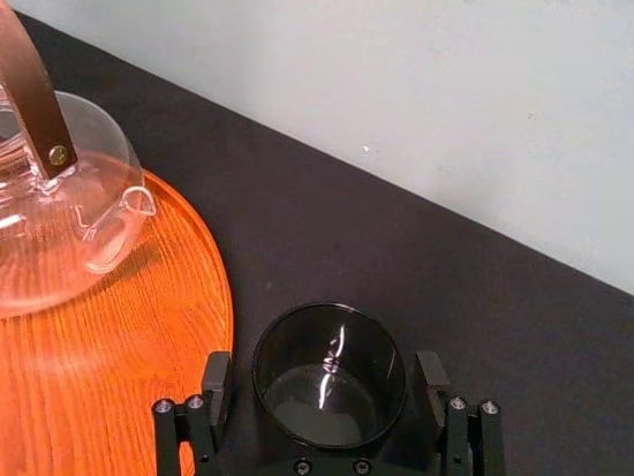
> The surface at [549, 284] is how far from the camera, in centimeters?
Its depth is about 30.3 centimeters.
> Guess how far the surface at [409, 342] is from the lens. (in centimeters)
Roughly 26.5 centimeters from the viewpoint.
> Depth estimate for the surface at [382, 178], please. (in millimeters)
Roughly 373 millimeters from the viewpoint.
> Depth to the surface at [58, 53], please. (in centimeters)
47.0 centimeters or so.
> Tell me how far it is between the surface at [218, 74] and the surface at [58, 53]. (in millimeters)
They're about 201 millimeters apart.
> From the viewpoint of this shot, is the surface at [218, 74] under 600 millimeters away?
Yes
